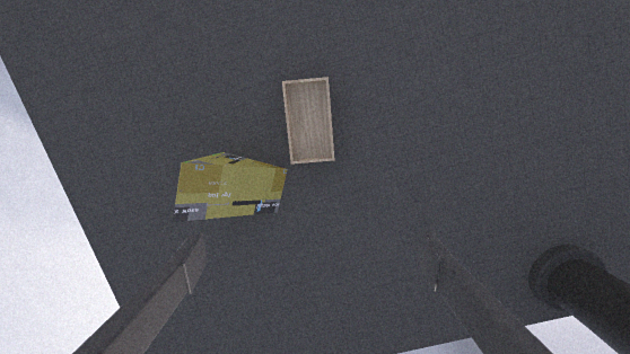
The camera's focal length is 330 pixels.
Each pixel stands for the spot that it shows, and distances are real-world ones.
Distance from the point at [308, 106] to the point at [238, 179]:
0.12 m
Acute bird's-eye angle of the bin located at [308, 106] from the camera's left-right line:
85 degrees
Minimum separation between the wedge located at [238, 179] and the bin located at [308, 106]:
0.01 m
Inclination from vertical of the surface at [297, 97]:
90 degrees
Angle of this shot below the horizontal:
81 degrees
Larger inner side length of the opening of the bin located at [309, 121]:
0.09 m
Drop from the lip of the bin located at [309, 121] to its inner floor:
0.02 m
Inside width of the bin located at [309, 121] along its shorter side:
0.05 m
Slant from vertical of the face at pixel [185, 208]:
35 degrees
